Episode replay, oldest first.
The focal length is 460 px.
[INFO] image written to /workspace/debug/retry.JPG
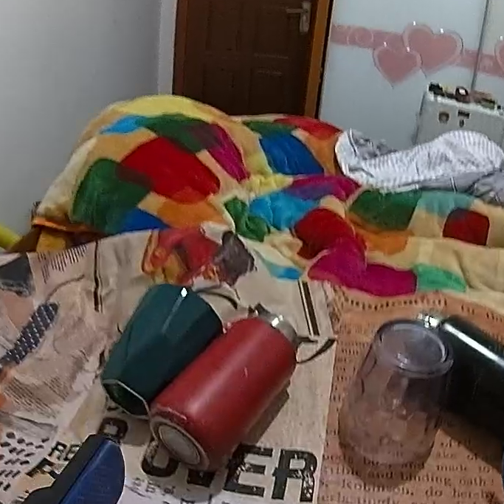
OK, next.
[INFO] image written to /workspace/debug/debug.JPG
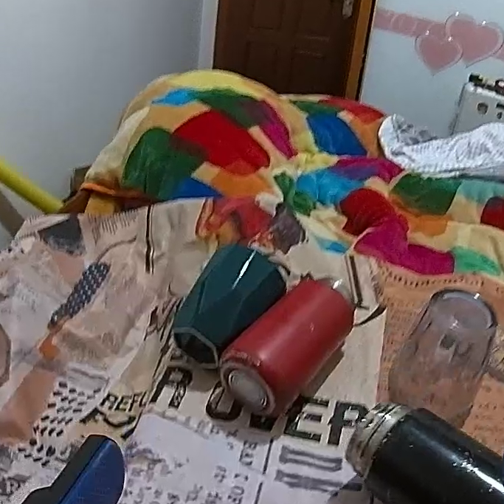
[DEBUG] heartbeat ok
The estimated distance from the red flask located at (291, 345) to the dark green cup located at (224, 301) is 0.062 m.
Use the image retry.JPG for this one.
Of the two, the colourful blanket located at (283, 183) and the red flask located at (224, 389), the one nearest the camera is the red flask.
